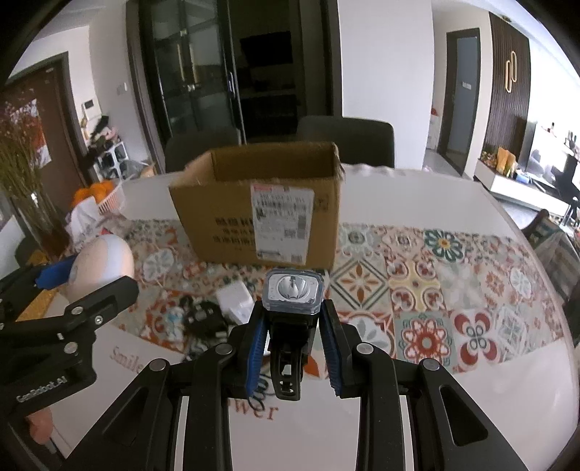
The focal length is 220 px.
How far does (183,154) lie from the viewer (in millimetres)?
743

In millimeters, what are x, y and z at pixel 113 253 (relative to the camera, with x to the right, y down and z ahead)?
(-114, 2, 108)

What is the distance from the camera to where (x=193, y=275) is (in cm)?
35.2

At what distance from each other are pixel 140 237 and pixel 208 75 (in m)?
1.443

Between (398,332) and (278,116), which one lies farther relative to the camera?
(278,116)

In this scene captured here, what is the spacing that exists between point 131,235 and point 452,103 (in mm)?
3956

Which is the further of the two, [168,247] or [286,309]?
[168,247]

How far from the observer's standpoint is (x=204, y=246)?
347mm

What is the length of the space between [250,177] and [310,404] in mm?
379

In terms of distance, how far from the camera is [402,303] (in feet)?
0.942

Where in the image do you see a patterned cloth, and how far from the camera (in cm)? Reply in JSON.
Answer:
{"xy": [417, 283], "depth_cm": 30.9}

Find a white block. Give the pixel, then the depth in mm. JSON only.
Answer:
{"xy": [236, 299], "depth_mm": 281}

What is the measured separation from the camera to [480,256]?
1.084 feet

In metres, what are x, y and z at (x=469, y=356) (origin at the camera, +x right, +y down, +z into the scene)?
(0.241, 0.146, 0.208)

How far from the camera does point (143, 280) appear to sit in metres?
0.350

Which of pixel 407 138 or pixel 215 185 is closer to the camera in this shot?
pixel 215 185

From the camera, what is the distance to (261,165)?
14.96 inches

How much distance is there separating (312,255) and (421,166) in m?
1.488

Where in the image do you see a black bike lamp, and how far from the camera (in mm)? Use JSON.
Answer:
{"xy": [293, 292], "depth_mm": 97}

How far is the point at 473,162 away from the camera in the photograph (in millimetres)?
1867
